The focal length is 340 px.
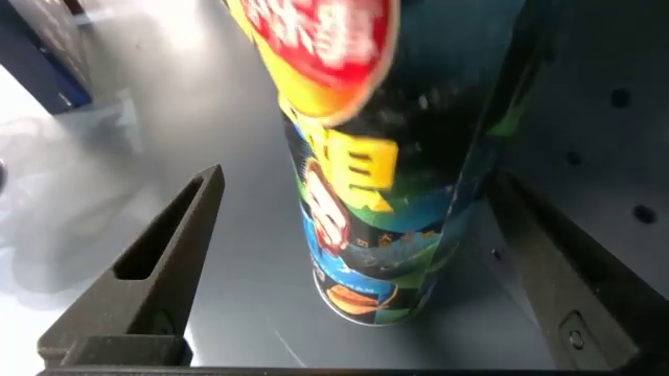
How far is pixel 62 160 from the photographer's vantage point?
276 millimetres

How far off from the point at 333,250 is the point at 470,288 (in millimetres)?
115

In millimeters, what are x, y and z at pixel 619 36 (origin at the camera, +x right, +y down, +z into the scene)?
(75, -40, 89)

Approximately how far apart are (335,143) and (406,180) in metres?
0.02

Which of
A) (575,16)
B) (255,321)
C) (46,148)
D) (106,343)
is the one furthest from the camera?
(46,148)

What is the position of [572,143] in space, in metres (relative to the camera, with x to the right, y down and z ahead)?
(0.080, -0.015, 0.114)

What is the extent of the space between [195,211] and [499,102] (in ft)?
0.26

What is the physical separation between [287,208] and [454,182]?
0.550 feet

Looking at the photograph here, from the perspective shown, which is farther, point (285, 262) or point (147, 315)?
point (285, 262)

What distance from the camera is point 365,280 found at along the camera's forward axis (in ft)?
0.41

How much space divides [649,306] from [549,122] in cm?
6.9

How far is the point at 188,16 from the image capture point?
0.41m

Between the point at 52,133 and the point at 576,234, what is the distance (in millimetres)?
376

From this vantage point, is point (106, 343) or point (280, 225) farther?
point (280, 225)

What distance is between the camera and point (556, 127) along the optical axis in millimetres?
117

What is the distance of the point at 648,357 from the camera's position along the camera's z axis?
6.3cm

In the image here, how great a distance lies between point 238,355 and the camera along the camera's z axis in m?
0.18

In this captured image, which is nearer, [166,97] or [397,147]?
[397,147]

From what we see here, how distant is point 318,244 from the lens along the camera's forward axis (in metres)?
0.13

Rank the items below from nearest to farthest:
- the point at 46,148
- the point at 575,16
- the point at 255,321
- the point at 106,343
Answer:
the point at 106,343 < the point at 575,16 < the point at 255,321 < the point at 46,148

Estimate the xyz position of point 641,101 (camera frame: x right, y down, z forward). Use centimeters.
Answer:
(8.2, -2.3, 9.1)

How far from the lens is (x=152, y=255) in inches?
3.37

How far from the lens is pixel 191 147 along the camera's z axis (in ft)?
0.91
